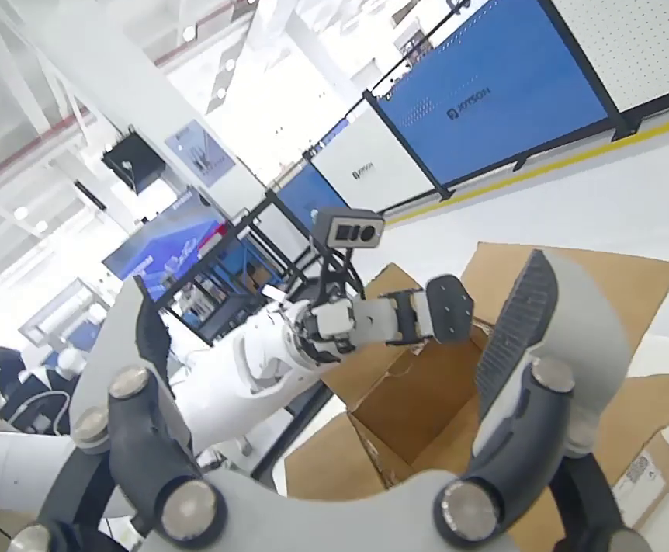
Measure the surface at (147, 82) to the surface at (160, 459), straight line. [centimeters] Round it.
The distance is about 459cm.
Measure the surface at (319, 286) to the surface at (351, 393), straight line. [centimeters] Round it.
The distance is about 28cm.
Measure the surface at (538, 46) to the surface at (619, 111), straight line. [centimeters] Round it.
The distance is about 61cm.
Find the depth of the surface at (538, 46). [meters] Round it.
I'd estimate 1.95m.
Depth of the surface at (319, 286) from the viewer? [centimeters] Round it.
Its depth is about 41cm.
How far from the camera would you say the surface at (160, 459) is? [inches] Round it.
Roughly 3in from the viewpoint.
